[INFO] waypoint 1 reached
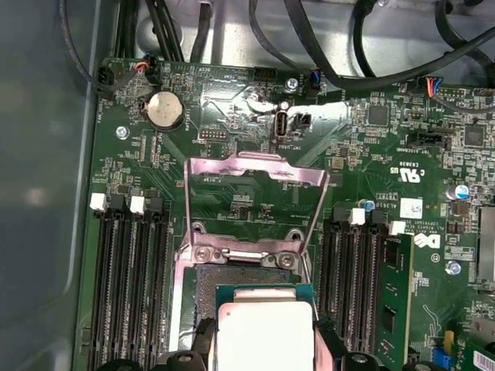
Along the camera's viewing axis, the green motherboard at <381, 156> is 194 millimeters out.
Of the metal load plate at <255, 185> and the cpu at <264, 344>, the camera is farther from the metal load plate.
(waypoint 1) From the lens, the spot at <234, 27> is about 212 millimeters away.
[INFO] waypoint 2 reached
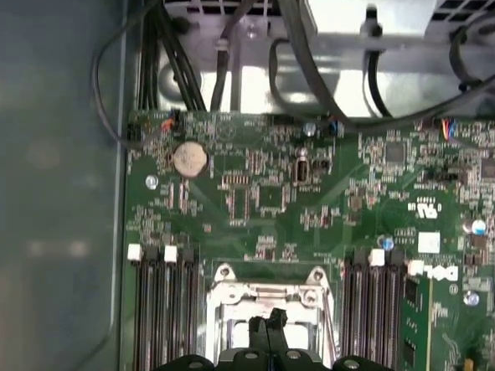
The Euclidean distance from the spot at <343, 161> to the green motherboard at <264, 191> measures 51 millimeters.
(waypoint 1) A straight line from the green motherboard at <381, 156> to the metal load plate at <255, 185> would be 76 millimeters long.
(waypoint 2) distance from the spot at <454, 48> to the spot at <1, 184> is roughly 230 millimeters
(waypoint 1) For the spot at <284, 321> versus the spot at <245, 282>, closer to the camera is the spot at <284, 321>.
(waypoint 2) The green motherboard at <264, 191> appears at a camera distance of 202 millimeters.
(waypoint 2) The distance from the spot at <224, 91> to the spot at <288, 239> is 104 millimeters.
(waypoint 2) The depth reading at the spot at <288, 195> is 201 millimeters.
